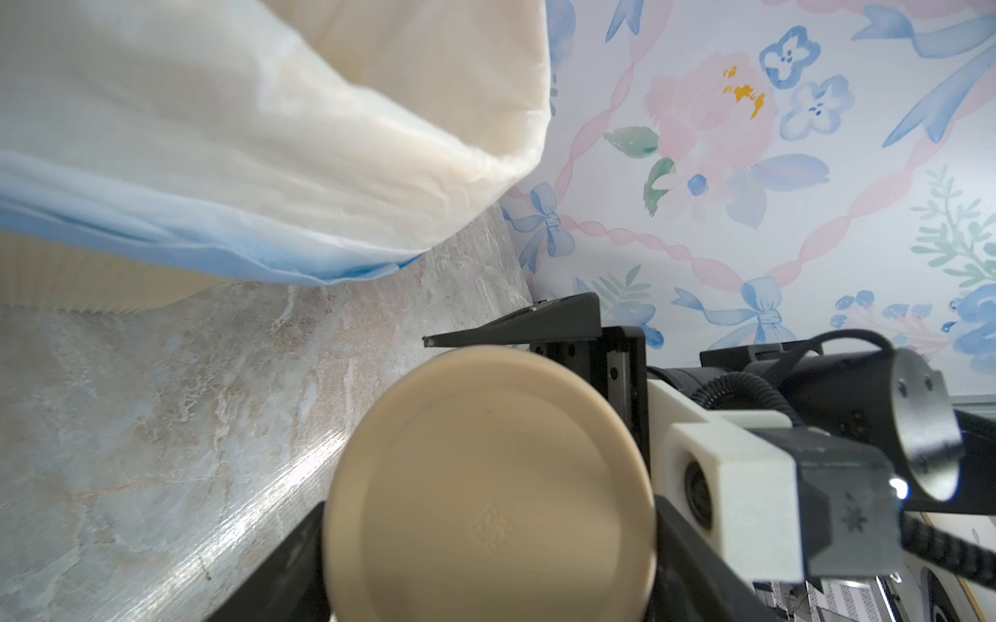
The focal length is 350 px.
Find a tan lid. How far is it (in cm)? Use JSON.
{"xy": [489, 510], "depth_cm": 7.9}
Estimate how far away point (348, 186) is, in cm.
7.8
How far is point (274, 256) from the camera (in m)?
0.091
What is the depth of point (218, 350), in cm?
27.9
